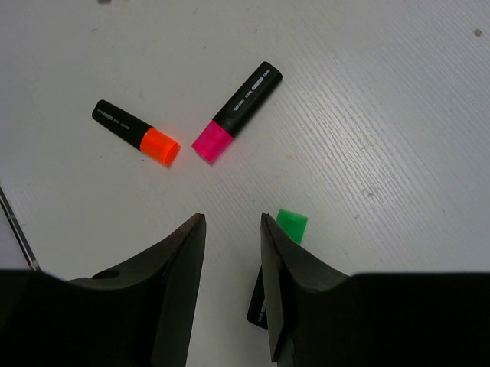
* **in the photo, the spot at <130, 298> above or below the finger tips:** Below.
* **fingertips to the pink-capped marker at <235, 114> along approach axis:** 14.5 centimetres.
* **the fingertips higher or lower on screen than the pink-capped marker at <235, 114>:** Lower.
